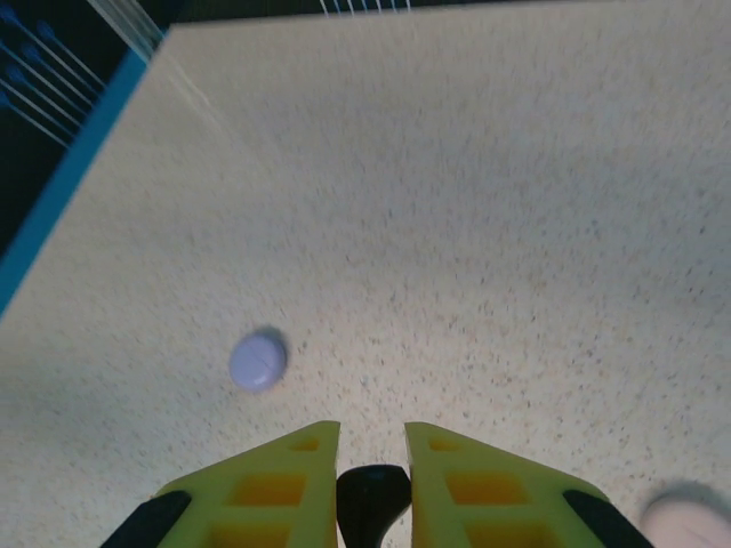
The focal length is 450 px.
From pixel [436, 308] to the small black earbud seen at [374, 494] it is 282 mm.
By my estimate, the small black earbud seen at [374, 494] is 87 mm from the camera.
From the camera's viewpoint, the closer of pixel [436, 308] and pixel [655, 518] is pixel [655, 518].
The real-world distance between pixel [616, 413] and pixel [655, 518] is approximately 62 mm.
The depth of pixel [65, 191] is 595 mm.
The camera sees pixel [419, 239] at a depth of 393 mm.
From the lens, pixel [203, 93] is about 574 mm away.
Of pixel [616, 413] and pixel [588, 31], the shallower in depth is pixel [616, 413].
